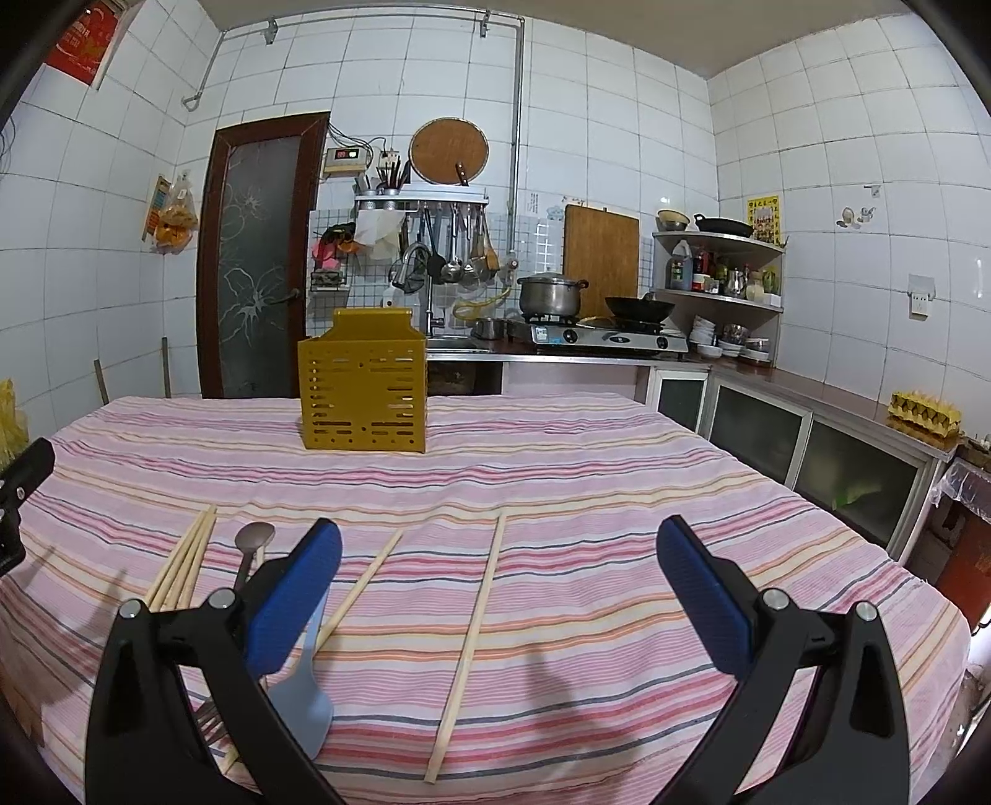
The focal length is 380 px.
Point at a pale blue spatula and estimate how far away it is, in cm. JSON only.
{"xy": [304, 708], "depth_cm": 11.9}
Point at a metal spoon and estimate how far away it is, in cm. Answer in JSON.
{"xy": [256, 535], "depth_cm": 24.4}
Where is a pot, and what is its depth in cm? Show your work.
Pixel: (545, 295)
Opposite edges: (520, 293), (579, 296)
Size in the image = sqrt((579 - 520)^2 + (296 - 293)^2) = 59 px
Actual size ≈ 23.1 cm
Depth = focal length * actual size / size in the image = 380 * 23.1 / 59 = 148.8 cm
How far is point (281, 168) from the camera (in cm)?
134.8
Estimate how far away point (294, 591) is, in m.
0.07
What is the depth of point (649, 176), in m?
1.73
